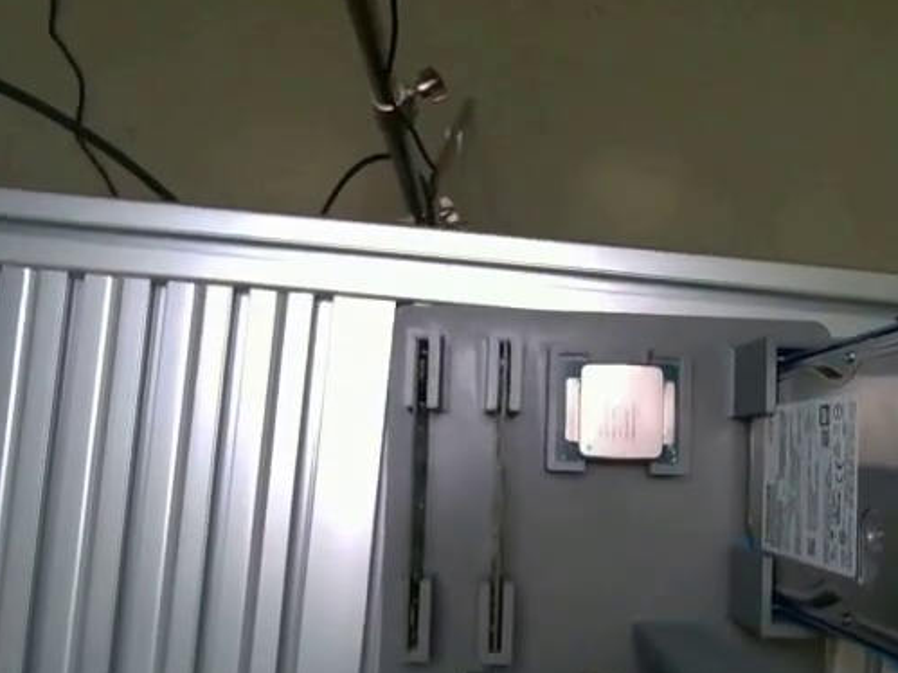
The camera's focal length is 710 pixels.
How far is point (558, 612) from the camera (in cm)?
32.8
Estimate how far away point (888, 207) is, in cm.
121.1
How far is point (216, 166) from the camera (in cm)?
118.7
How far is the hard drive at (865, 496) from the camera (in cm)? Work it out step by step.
Real size ≈ 10.1 cm
Opposite edges: (864, 640), (868, 336)
Size in pixels = √((868 − 864)² + (640 − 336)²) = 304 px
Depth = focal length × real size / size in pixels = 710 × 10.1 / 304 = 23.6 cm
